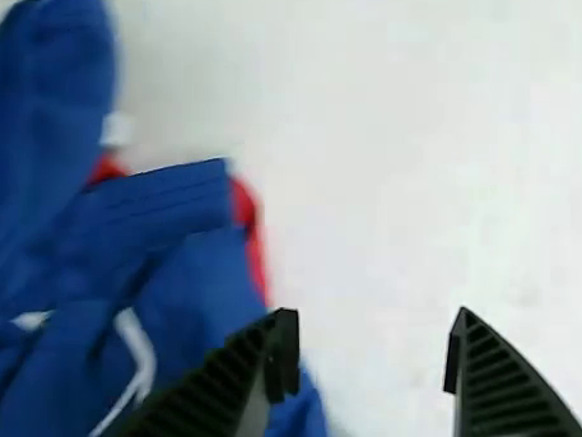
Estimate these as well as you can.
What's the distance to the crumpled blue shirt at (60, 260) from the camera position?
=> ~231 mm.
Checking: how far is the spot at pixel (268, 102) from my camera right now?
=> ~249 mm.
How far into the scene is the spot at pixel (124, 191), counting from the camera?
=> ~249 mm.
What's the camera depth reading for the spot at pixel (285, 283)?
=> ~248 mm.
I'd like the distance from the camera to the spot at pixel (46, 79).
=> ~240 mm.
Is the spot at pixel (489, 71) at less than 200 mm from the camera? Return a boolean.
=> False
Measure the spot at pixel (124, 191) to the crumpled blue shirt at (60, 260), straight line.
=> ~39 mm.
What is the depth value of the spot at pixel (359, 331)?
=> ~244 mm.
